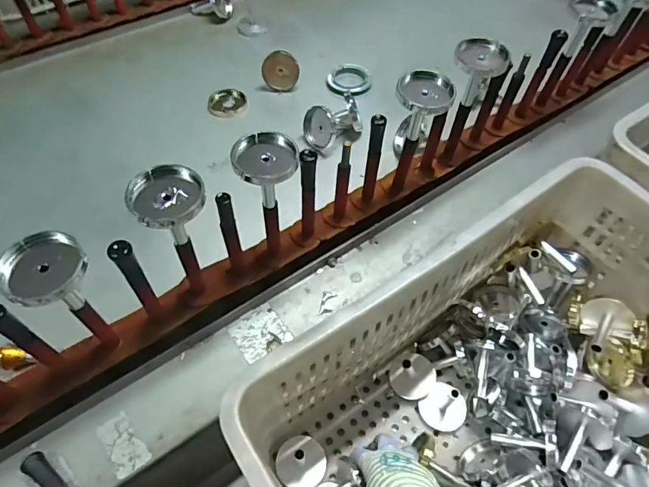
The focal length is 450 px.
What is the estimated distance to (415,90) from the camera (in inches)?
19.39

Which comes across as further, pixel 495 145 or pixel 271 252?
pixel 495 145

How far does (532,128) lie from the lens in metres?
0.713

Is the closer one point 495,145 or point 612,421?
point 612,421

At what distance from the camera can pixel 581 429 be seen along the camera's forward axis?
521 mm

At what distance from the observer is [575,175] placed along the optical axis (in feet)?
1.743

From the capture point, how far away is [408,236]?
604mm

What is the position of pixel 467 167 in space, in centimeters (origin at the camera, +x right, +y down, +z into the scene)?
(21.5, -11.4, 66.8)

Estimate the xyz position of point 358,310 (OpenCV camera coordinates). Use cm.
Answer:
(3.2, 6.4, 42.5)

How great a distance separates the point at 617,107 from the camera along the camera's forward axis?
2.530 ft

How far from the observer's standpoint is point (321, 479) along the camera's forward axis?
57.7cm

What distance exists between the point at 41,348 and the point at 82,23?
27.04 inches

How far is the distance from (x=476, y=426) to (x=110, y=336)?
19.26 inches

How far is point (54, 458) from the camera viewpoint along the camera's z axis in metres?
0.445

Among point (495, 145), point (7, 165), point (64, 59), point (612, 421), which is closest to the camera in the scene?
point (612, 421)

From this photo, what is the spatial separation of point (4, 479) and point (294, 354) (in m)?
0.317

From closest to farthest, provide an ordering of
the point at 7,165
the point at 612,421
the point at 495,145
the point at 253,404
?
the point at 253,404 < the point at 612,421 < the point at 495,145 < the point at 7,165

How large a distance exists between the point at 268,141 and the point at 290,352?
20.3cm

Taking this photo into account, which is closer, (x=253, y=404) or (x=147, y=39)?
(x=253, y=404)

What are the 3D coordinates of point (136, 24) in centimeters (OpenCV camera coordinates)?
(-38.2, -44.5, 90.5)

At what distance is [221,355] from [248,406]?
121 millimetres

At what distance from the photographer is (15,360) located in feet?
1.625

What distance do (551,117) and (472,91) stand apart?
0.251 m
